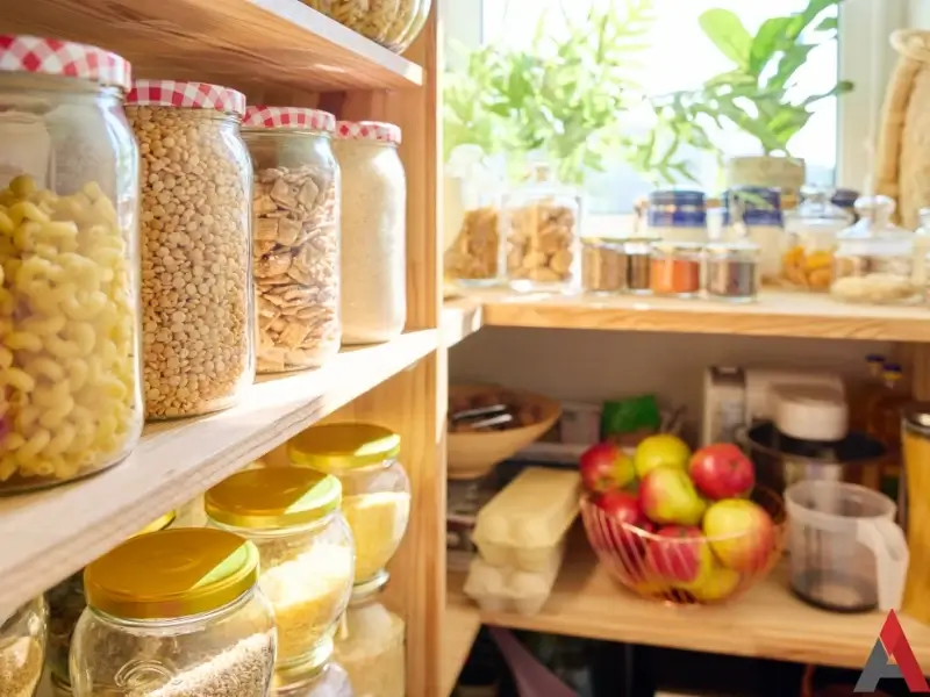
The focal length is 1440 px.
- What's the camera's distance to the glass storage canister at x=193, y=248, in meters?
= 0.960
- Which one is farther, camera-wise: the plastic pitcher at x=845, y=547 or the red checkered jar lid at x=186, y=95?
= plastic pitcher
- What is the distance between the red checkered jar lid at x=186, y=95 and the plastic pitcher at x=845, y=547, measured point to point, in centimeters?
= 103.1
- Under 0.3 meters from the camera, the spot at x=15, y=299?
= No
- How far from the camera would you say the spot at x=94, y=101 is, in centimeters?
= 84.9
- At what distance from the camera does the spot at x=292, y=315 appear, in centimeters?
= 110.8
